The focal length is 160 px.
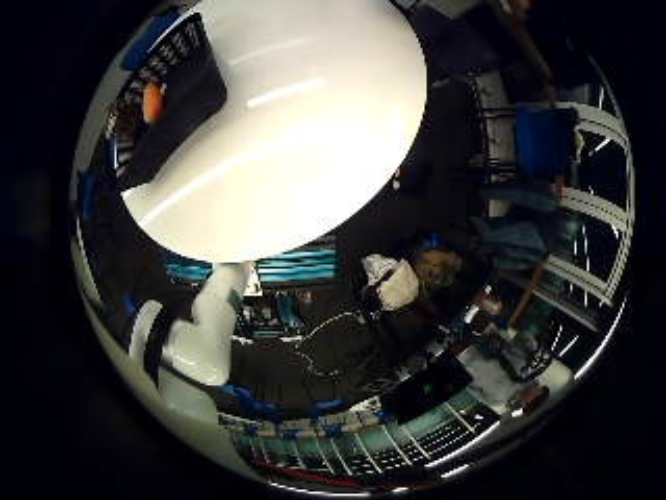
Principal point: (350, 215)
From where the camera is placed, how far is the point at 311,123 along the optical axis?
29.9 cm

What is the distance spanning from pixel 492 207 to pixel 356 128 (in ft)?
7.630

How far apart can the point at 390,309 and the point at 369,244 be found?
0.573m

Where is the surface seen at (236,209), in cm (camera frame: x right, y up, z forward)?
(-25.3, 0.6, 28.7)

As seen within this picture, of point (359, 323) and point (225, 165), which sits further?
point (359, 323)

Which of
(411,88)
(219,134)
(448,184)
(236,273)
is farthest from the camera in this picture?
(448,184)

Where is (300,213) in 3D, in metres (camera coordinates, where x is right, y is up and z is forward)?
(-0.117, -0.003, 0.336)

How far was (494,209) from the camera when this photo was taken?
1695mm

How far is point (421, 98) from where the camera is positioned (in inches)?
14.13

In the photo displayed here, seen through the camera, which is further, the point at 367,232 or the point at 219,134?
the point at 367,232

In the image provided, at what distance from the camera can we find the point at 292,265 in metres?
0.421

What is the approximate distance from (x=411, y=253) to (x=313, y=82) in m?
1.224

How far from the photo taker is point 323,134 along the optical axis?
0.313 meters

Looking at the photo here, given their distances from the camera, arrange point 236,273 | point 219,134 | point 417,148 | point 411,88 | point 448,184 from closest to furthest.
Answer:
point 219,134 → point 236,273 → point 411,88 → point 417,148 → point 448,184

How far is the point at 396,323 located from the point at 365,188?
1810 mm

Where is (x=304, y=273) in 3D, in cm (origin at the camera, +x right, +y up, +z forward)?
(-14.5, -18.5, 43.8)

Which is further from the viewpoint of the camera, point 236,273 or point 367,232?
point 367,232

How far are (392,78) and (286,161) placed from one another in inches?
13.58

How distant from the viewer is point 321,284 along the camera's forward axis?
0.469 metres

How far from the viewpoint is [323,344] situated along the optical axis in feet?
4.674

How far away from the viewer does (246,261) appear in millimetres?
352

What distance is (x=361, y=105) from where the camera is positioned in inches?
12.59

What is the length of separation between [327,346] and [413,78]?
2.304 metres
